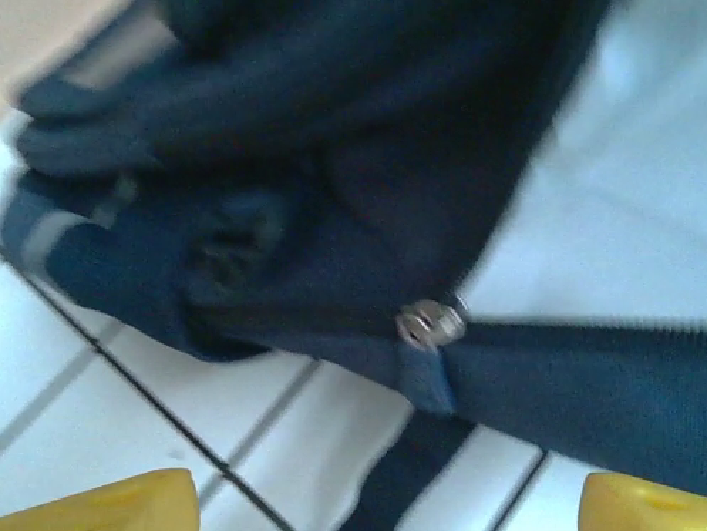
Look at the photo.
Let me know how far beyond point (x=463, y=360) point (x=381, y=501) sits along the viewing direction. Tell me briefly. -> The additional distance from the camera to point (x=381, y=501), beyond point (x=463, y=360), is 6.3 cm.
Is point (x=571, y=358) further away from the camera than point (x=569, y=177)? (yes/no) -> no
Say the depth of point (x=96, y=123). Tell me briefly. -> In camera coordinates, point (x=96, y=123) has a depth of 23.9 cm.
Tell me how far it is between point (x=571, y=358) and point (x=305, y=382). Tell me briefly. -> The distance of point (x=571, y=358) from point (x=305, y=382) is about 14.6 cm.
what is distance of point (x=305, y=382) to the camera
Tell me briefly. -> The distance between the lens and point (x=305, y=382) is 24.5 cm.
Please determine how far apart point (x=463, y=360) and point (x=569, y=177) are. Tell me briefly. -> Point (x=463, y=360) and point (x=569, y=177) sit about 16.0 cm from each other.
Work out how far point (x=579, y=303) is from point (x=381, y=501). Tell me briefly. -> The distance of point (x=579, y=303) from point (x=381, y=501) is about 11.6 cm.
